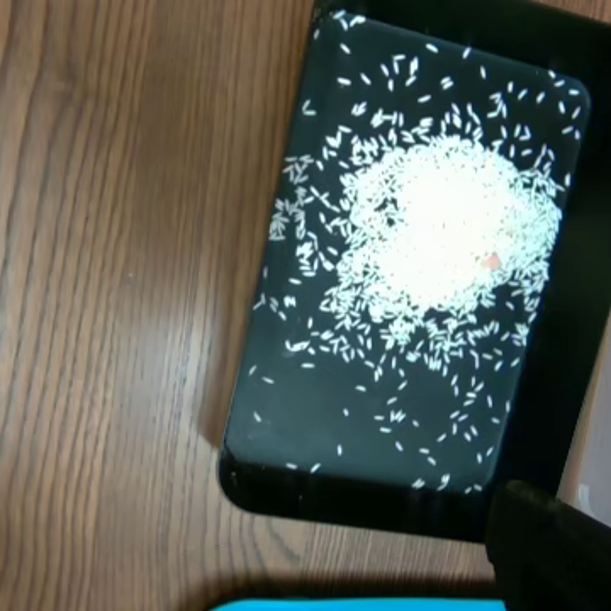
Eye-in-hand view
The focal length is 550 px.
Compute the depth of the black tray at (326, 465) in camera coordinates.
31.6 cm.

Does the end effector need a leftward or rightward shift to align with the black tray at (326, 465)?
Right.

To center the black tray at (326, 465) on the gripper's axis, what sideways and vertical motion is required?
Right: 5.6 cm, then down: 14.9 cm.

